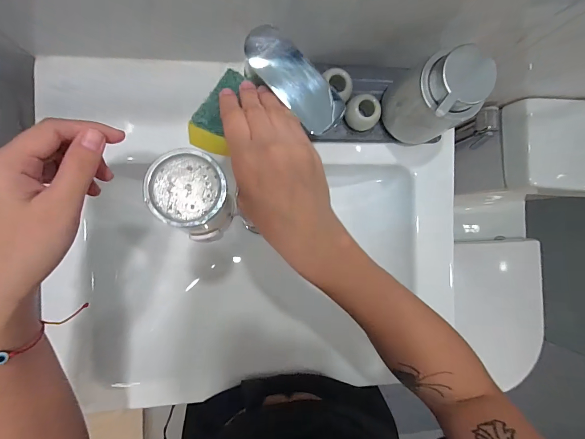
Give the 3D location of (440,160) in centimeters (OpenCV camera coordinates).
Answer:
(21.3, -8.5, 46.0)

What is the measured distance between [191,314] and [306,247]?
11.87 inches

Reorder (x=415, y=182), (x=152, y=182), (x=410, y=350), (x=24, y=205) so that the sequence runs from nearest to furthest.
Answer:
1. (x=24, y=205)
2. (x=152, y=182)
3. (x=410, y=350)
4. (x=415, y=182)

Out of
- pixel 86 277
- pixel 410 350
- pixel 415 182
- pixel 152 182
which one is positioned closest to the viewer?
pixel 152 182

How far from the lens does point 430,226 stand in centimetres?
46.3

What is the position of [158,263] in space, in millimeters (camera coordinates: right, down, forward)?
(-194, 64, 462)

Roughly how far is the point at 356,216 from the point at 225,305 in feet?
0.804

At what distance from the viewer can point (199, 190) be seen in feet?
0.802

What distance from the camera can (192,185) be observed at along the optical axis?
245mm

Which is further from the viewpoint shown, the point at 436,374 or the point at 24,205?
the point at 436,374

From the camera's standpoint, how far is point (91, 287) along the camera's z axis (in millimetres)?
405

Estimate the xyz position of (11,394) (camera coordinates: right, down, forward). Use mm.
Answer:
(-180, 112, 205)

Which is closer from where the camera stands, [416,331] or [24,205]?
[24,205]

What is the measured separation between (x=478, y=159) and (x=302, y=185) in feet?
1.804

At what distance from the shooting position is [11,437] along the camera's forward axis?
214 mm

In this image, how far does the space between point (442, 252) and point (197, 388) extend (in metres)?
0.388

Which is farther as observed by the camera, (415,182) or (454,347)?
(415,182)

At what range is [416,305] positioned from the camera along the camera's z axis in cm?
27.5

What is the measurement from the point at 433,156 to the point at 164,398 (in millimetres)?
488

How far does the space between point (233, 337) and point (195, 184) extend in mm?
287

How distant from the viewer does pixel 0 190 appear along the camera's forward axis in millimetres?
181

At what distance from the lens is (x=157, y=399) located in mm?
404

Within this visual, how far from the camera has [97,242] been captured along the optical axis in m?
0.411
